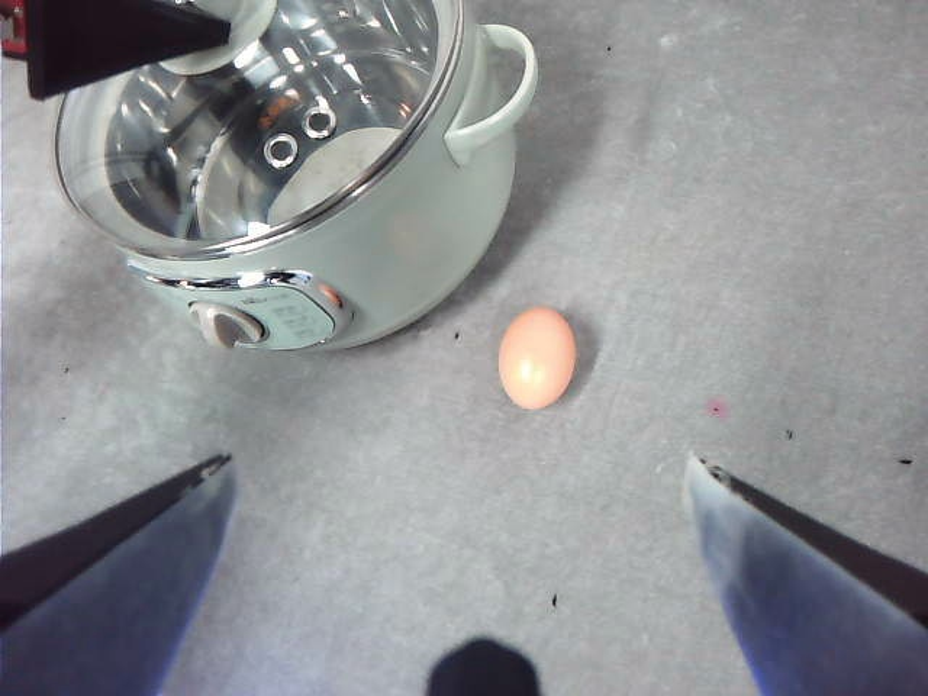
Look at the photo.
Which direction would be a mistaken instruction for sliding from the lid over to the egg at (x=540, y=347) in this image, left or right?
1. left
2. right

1.

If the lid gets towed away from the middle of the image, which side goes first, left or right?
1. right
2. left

2.

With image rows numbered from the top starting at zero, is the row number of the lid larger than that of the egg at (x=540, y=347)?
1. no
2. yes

1.

